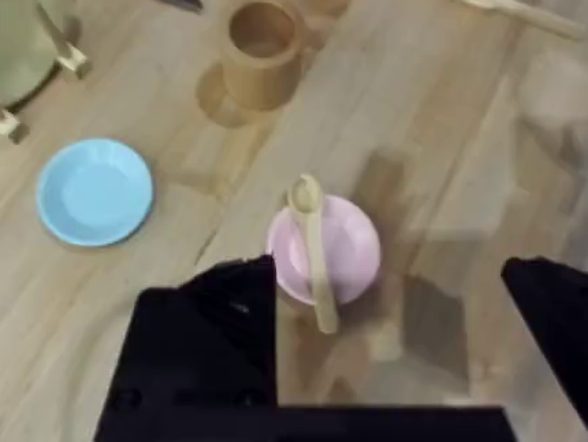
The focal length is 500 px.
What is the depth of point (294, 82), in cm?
37.1
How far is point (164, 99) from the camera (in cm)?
38.0
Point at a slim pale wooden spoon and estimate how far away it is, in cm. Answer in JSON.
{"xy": [312, 252], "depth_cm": 34.3}
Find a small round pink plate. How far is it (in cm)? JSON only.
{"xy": [350, 241], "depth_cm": 35.2}
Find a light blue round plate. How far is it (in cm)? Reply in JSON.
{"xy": [93, 190], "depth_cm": 35.4}
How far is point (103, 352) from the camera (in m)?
0.330
